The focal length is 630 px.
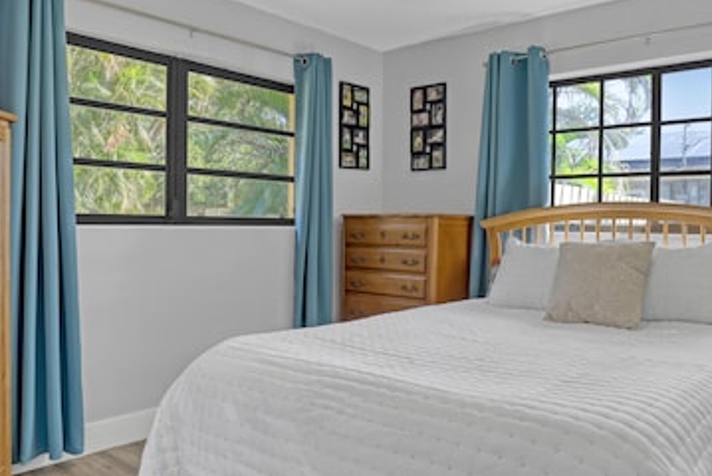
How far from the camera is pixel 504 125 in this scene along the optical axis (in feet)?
12.4

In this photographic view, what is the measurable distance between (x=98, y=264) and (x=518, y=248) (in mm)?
2122

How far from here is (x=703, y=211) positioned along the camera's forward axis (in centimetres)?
304

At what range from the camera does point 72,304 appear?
2952 mm

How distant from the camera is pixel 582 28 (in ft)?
11.9

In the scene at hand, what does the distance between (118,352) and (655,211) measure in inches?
112

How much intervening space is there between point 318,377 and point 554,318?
133 centimetres

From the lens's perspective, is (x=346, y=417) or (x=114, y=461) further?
(x=114, y=461)

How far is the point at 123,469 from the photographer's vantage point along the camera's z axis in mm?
2999

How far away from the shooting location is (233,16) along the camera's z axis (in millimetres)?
3712

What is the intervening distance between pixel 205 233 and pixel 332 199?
0.93 m

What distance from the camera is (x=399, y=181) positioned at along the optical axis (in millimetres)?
4601

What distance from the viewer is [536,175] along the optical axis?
12.1 feet

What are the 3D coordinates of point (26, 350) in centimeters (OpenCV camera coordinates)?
(-141, 48, 280)

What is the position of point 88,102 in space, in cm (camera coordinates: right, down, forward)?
(-133, -68, 321)

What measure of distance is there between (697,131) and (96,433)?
3.50 m

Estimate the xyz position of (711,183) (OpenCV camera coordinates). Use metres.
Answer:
(1.89, -0.29, 3.28)

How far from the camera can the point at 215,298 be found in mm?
3716

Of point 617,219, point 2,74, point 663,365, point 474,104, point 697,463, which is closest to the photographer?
point 697,463

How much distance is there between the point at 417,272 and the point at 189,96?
5.51 feet

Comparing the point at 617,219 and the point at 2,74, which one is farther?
the point at 617,219

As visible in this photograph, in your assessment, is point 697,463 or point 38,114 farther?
point 38,114

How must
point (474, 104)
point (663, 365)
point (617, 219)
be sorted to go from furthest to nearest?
point (474, 104) → point (617, 219) → point (663, 365)
